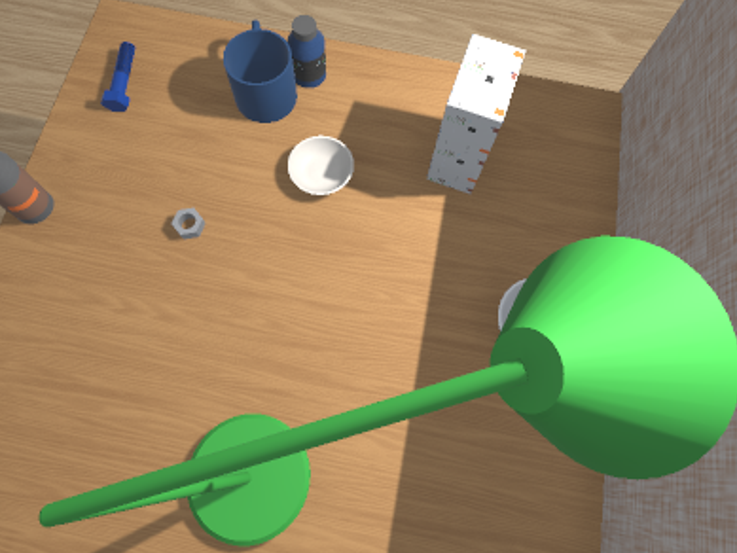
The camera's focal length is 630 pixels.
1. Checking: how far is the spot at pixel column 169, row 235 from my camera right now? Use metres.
around 0.771 m
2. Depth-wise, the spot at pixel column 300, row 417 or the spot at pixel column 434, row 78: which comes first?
the spot at pixel column 300, row 417
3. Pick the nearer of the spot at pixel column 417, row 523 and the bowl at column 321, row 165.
the spot at pixel column 417, row 523
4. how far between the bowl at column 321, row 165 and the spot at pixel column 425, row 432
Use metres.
around 0.346 m
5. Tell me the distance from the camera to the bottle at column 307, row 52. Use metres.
around 0.764 m
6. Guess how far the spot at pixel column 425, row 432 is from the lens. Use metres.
around 0.716 m
